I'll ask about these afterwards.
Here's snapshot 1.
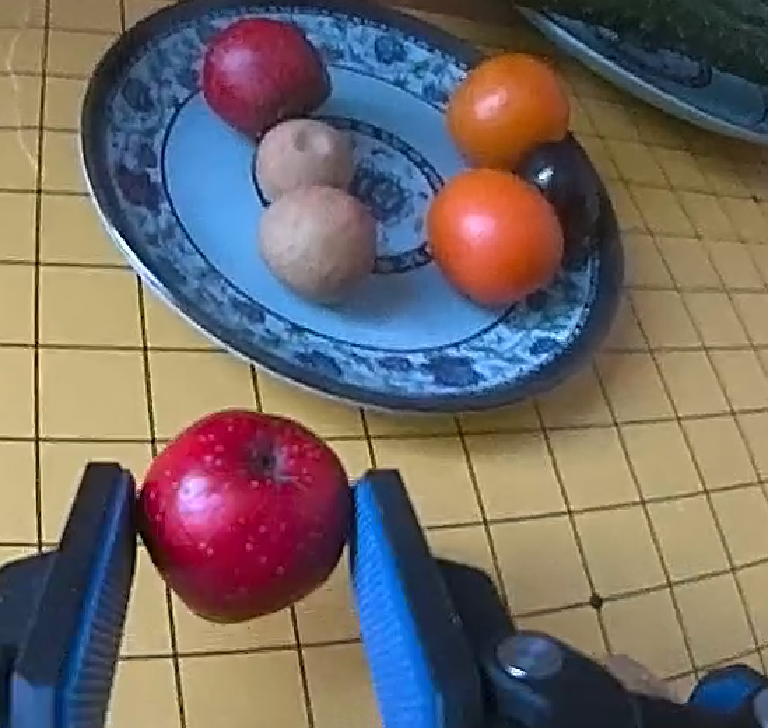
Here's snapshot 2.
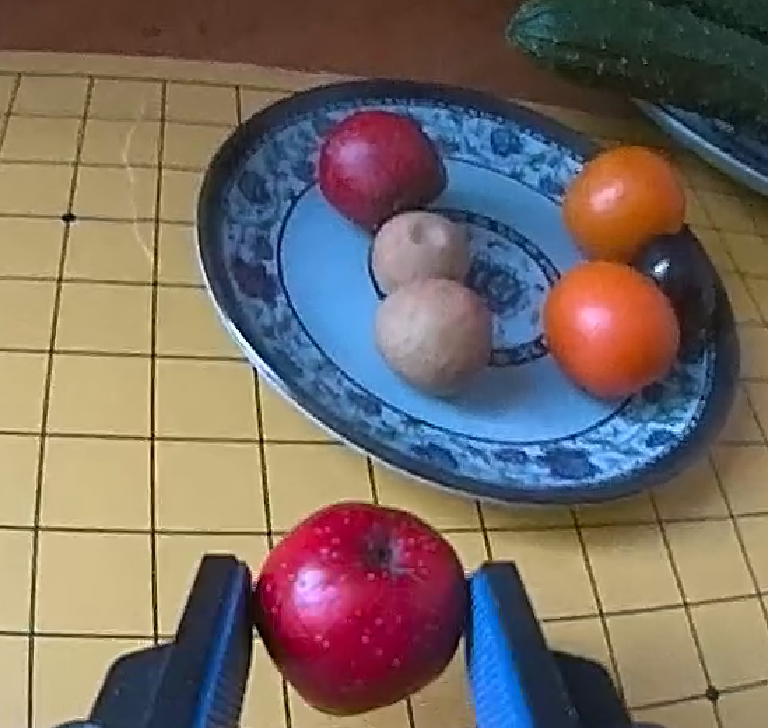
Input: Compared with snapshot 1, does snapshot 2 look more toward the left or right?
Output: Left
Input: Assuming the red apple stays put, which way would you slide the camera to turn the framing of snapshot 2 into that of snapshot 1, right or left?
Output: Right
